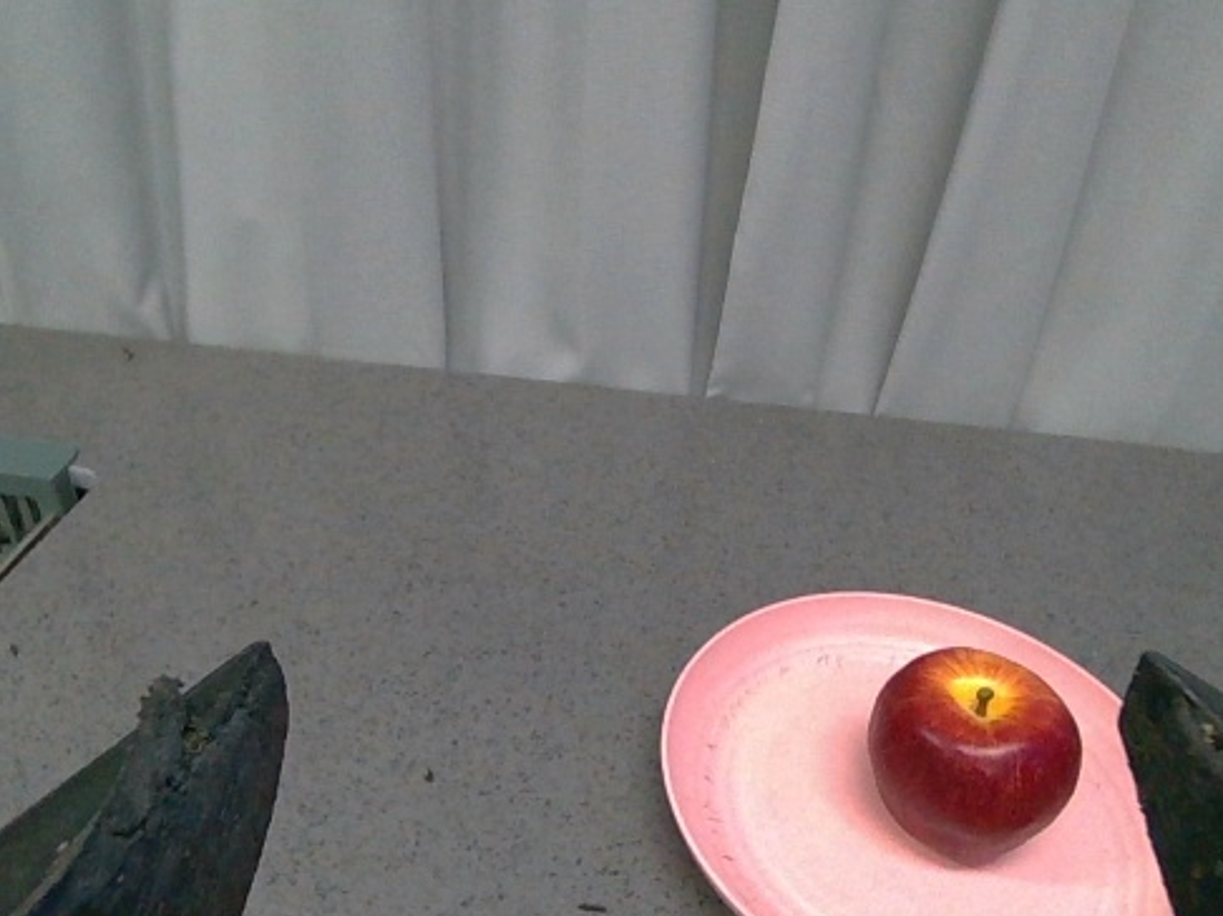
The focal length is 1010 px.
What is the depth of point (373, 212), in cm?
71.4
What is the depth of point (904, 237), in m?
0.684
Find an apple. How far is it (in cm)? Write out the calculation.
Pixel: (975, 748)
Opposite edges: (898, 822), (1040, 680)
Size in pixels = √((1040 − 898)² + (822 − 680)²) = 201 px
Real size ≈ 8.1 cm
Depth = focal length × real size / size in pixels = 1010 × 8.1 / 201 = 40.7 cm
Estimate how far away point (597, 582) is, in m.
0.568
